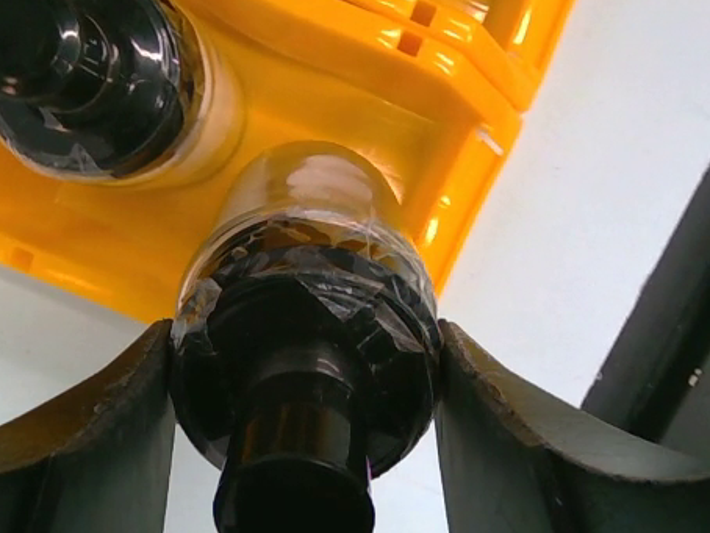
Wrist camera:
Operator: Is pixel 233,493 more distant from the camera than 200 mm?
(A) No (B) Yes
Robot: A
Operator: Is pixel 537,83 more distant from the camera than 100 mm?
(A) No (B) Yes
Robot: B
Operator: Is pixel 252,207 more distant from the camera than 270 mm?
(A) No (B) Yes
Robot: A
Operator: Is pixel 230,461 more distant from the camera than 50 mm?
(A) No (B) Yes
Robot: B
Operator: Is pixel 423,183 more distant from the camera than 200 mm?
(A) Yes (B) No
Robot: A
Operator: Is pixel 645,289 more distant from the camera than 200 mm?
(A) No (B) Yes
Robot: B
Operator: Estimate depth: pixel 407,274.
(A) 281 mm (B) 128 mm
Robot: B
